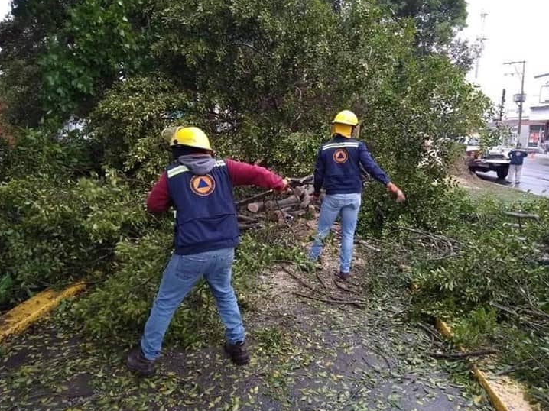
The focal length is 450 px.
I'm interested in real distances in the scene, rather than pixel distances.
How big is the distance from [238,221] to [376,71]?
10.5 ft

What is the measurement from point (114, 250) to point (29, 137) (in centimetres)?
240

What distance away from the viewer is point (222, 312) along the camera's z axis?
10.5 ft

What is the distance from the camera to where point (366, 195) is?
22.4 ft

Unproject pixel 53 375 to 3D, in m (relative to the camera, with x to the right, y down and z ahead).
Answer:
(-1.51, 1.16, 3.08)

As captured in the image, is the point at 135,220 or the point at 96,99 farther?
the point at 96,99

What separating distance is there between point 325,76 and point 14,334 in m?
5.20

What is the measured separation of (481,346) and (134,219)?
3145 millimetres

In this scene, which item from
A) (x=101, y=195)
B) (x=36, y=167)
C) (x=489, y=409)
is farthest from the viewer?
(x=36, y=167)

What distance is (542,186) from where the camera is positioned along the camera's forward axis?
52.0 ft

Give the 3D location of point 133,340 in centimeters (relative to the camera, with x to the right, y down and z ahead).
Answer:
(-108, 103, 345)

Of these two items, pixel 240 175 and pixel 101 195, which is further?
pixel 101 195

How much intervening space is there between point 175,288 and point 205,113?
414 cm

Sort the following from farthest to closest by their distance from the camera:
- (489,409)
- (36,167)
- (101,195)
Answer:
1. (36,167)
2. (101,195)
3. (489,409)

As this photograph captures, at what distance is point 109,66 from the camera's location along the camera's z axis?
20.8 ft

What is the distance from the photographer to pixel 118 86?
6.33 metres

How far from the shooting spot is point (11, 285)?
13.9 feet

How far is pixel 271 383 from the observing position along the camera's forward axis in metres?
3.06

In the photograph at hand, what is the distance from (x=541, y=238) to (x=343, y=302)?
217 centimetres

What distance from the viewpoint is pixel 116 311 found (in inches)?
135

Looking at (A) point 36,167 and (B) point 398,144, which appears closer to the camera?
(A) point 36,167

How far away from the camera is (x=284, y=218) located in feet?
20.3

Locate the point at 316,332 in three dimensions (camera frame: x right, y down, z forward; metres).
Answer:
(0.35, 1.06, 3.77)
